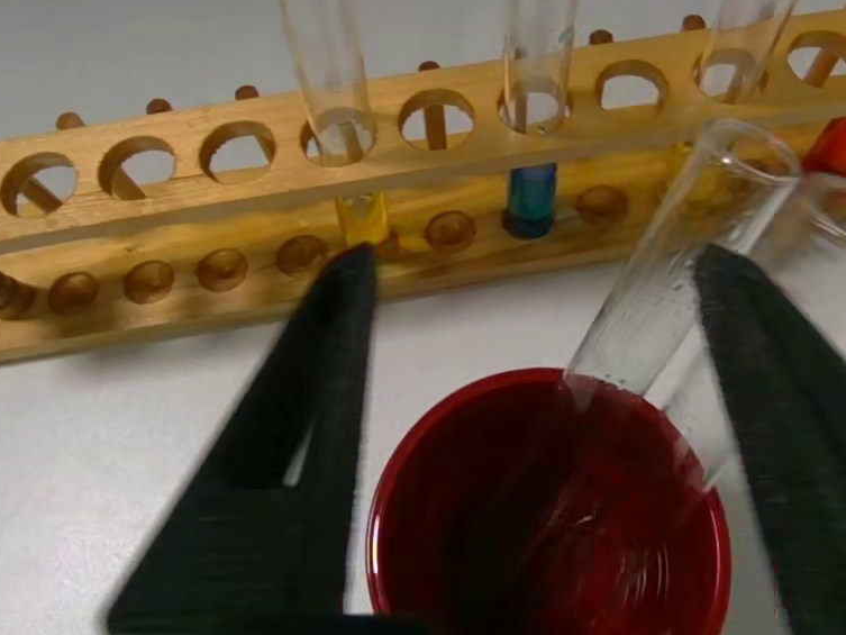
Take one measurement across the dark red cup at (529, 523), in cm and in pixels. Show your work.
True span: about 8.0 cm
Opposite edges: (370, 523), (725, 523)
Apparent span = 725 - 370 = 355 px
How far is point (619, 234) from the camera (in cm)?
28.0
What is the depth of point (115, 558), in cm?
25.1
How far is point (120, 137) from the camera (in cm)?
21.5
